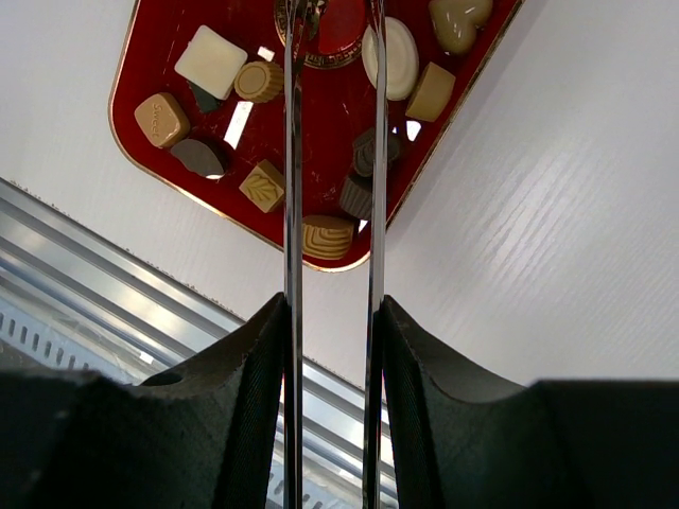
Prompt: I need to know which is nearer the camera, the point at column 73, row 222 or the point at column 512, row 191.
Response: point at column 512, row 191

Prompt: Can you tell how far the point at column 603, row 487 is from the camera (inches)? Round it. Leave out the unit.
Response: 1

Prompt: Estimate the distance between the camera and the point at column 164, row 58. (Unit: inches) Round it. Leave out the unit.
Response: 9

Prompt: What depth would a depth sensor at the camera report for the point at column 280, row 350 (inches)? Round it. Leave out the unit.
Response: 4

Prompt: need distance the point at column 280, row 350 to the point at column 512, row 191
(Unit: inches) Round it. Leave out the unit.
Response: 6

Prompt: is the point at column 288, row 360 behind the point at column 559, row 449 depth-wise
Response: yes

